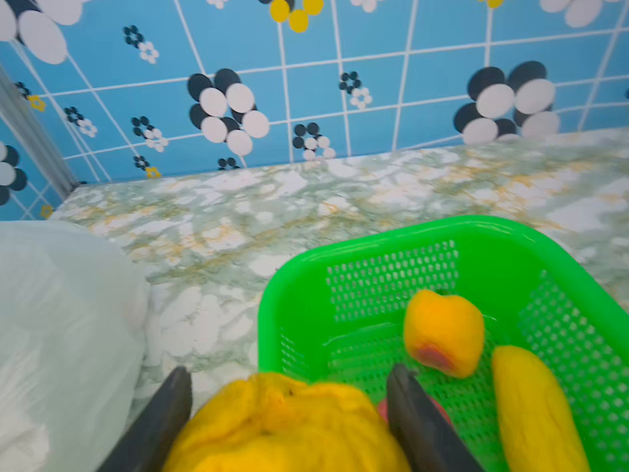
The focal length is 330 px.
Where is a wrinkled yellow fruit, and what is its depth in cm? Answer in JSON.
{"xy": [284, 441], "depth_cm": 6.9}
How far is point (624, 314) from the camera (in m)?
0.230
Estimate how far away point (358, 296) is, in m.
0.354
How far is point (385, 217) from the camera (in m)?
0.490
